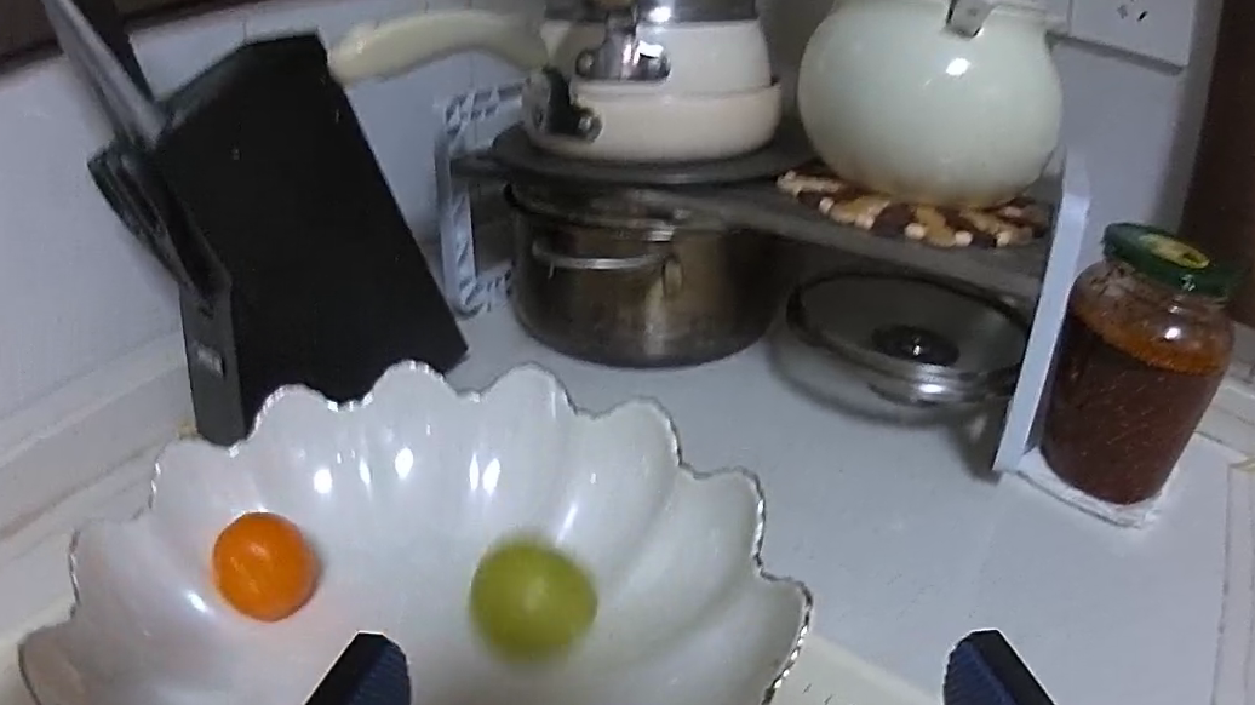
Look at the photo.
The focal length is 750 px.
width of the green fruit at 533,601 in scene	4.7 centimeters.
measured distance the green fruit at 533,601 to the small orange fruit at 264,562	12.2 centimeters.
